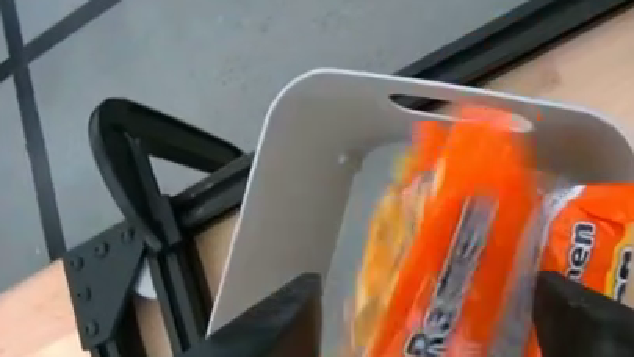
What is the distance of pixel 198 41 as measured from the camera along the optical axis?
146.7 centimetres

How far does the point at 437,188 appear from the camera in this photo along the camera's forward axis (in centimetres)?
15.9

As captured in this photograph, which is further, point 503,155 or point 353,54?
point 353,54

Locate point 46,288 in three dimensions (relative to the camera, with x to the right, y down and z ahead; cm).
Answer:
(-17.4, 7.3, 35.4)

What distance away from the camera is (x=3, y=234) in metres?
1.69

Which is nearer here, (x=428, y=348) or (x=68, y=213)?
(x=428, y=348)

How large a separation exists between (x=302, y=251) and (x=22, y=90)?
1.82 m

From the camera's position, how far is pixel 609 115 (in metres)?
0.21

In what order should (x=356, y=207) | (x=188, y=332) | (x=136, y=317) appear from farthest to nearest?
(x=136, y=317)
(x=188, y=332)
(x=356, y=207)

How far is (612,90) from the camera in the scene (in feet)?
0.71

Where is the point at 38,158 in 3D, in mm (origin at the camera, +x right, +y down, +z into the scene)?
(-837, -55, 1680)

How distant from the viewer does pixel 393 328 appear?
158 mm

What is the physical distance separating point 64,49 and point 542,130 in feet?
5.92

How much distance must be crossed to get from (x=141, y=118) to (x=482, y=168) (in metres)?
0.22

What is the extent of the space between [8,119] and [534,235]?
76.58 inches

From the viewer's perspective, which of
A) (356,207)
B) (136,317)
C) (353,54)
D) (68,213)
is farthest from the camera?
(68,213)

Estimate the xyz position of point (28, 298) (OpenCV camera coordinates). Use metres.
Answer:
(-0.189, 0.080, 0.361)

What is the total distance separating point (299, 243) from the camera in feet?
0.74

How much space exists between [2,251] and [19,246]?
7.8 centimetres

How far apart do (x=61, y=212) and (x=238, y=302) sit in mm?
1561

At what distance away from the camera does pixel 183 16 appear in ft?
4.94

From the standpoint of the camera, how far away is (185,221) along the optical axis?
288mm

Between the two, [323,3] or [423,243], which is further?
[323,3]
